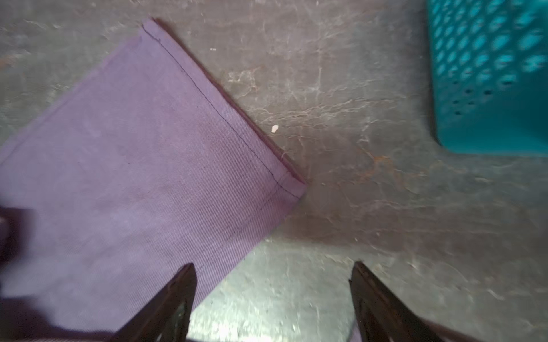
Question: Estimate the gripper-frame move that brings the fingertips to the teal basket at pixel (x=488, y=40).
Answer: 13.0 cm to the right; 10.0 cm up; 7.3 cm forward.

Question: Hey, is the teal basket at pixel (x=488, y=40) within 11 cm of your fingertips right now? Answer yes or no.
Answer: No.

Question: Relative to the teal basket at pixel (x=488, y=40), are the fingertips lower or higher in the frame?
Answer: Lower.

